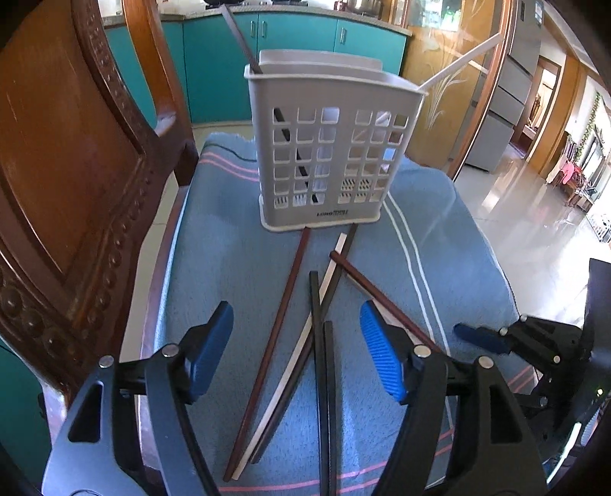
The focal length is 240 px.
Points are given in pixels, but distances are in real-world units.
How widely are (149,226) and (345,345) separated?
0.585 ft

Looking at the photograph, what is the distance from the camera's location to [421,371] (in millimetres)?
62

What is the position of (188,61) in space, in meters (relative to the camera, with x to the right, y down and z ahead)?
(-0.619, -1.067, 0.928)

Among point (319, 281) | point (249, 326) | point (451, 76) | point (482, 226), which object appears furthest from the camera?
point (482, 226)

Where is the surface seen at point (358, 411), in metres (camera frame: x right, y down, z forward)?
(0.044, 0.116, 0.134)

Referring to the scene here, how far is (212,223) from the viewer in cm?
22.4

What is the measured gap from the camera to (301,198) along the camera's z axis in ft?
0.702

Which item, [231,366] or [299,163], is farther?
[299,163]

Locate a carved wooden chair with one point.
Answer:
(76, 152)

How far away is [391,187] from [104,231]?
0.311 metres

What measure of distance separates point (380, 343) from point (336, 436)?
0.098 m

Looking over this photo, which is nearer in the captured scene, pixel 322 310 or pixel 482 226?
pixel 322 310

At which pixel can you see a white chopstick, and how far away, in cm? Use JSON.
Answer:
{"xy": [301, 343], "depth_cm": 16.5}

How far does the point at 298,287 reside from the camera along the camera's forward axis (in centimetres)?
19.6

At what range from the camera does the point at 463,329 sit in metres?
0.165

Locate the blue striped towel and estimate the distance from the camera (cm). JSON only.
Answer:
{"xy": [438, 228], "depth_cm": 24.8}

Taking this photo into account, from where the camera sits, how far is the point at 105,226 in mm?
118

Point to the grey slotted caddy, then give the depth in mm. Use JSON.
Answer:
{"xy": [328, 152], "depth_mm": 176}

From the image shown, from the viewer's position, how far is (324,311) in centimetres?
18.3

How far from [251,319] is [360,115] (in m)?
0.177

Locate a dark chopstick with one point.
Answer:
(239,32)

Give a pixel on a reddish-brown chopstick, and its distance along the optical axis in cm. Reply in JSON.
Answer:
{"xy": [271, 343], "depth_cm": 16.3}

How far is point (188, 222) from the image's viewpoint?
215mm
